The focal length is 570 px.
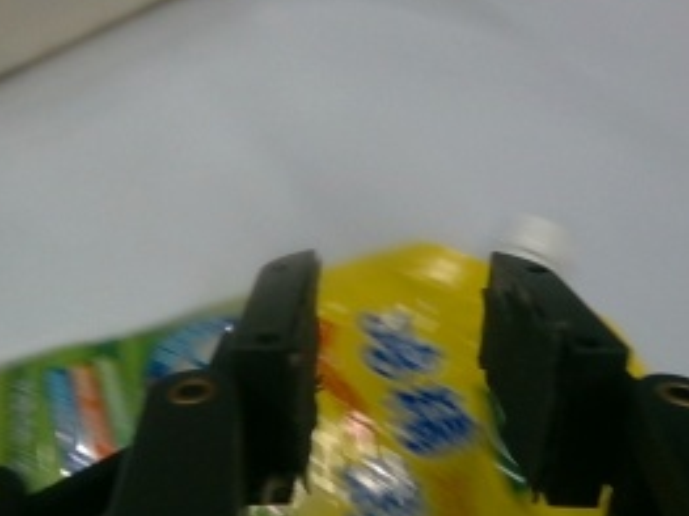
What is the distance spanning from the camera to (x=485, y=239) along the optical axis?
0.21 meters

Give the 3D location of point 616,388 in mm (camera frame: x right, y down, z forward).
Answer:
(36, 17, 74)

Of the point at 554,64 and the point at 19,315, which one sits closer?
the point at 19,315

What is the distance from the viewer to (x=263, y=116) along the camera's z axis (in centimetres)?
23.5

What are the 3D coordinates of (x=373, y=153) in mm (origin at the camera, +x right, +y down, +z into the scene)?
(11, -41, 227)

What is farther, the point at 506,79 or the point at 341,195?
the point at 506,79

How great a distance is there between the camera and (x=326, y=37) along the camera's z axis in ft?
0.85

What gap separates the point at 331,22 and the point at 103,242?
14.6 centimetres

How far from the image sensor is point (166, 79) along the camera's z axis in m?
0.24

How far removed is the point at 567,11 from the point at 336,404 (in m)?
0.23

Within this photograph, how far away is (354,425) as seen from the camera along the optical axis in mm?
154

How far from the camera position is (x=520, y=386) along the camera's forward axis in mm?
87

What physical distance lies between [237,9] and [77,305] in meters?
0.16

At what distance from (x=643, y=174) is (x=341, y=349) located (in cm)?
14.7

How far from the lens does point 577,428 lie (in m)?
0.08

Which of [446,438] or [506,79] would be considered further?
[506,79]

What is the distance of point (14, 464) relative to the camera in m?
0.14

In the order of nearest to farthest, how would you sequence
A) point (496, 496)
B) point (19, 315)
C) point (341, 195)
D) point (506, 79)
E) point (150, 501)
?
point (150, 501) < point (496, 496) < point (19, 315) < point (341, 195) < point (506, 79)

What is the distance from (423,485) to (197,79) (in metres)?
0.19

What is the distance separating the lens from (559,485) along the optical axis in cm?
7.8

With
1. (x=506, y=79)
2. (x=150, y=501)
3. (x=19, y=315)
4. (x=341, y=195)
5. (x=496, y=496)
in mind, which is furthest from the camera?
(x=506, y=79)

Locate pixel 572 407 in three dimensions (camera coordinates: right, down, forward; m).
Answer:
(0.030, 0.020, 0.075)

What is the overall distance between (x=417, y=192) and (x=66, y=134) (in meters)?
0.14
